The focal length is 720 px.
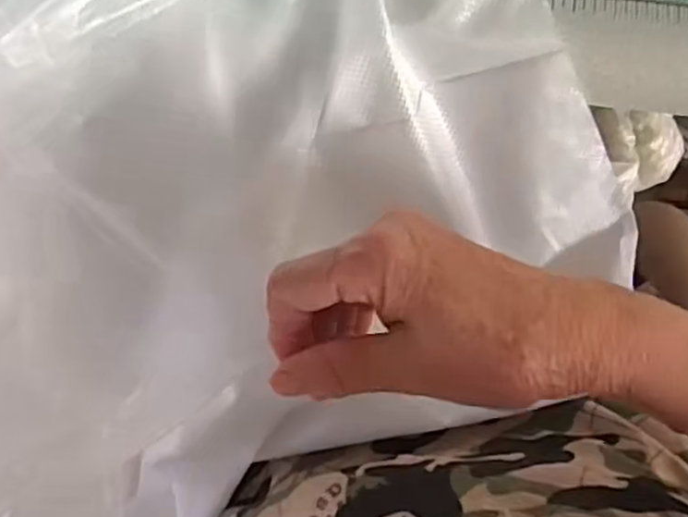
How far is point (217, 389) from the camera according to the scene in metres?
0.390

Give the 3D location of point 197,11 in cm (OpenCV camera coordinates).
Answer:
(-6.6, -11.3, 33.0)

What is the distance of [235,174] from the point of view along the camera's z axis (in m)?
0.373

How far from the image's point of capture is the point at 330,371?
26.8 cm

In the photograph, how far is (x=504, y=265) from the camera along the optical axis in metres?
0.259

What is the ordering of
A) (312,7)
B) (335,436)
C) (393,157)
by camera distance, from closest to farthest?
1. (312,7)
2. (393,157)
3. (335,436)

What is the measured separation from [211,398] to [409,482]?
0.360 ft

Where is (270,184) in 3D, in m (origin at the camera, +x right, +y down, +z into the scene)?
(-0.036, -0.038, 0.372)

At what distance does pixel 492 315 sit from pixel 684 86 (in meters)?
0.173

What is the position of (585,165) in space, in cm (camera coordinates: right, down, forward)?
(13.0, -5.0, 37.2)

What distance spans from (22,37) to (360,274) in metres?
0.156

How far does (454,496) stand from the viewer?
359 millimetres

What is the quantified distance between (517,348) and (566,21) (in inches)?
6.73

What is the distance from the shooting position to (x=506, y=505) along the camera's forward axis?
34.7 centimetres

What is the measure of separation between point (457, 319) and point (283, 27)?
178 millimetres

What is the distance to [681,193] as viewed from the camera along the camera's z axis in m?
0.906

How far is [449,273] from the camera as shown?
250 mm

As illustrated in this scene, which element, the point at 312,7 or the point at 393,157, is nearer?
the point at 312,7

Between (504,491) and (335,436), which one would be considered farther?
(335,436)

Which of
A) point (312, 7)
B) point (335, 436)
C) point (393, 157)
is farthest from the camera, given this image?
point (335, 436)

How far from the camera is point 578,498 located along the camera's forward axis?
1.138ft

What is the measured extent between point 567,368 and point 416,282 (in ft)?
0.200

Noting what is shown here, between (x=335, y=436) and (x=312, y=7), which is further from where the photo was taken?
(x=335, y=436)
